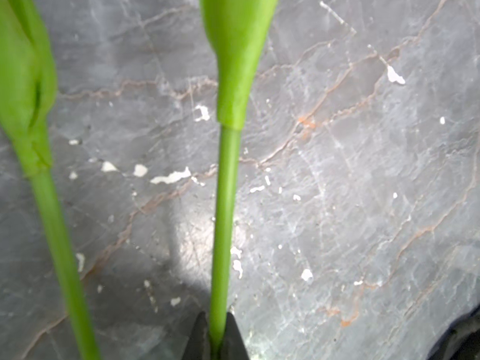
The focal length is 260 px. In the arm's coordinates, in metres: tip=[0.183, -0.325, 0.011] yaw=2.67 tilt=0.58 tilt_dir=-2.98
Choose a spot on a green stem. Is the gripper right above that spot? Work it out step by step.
Green stem: pixel (73, 292)
Going straight down, the gripper lands at: (211, 313)
Gap right in the picture ≈ -0.044 m
Gap up in the picture ≈ 0.023 m
Picture right, in the arm's axes = (cos(yaw), sin(yaw)) = (cos(2.67), sin(2.67)) = (-0.891, 0.454)
Picture up, in the arm's axes = (-sin(yaw), cos(yaw)) = (-0.454, -0.891)
Move = gap right × picture right + gap up × picture up = -0.044 × (-0.891, 0.454) + 0.023 × (-0.454, -0.891) = (0.029, -0.040) m
Goal = tip + move = (0.183, -0.325) + (0.029, -0.040) = (0.212, -0.365) m
Distance to move = √(0.029² + (-0.040)²) = 0.049 m
Lined up (within 0.02 m)? 0.049 ≥ 0.02, so no
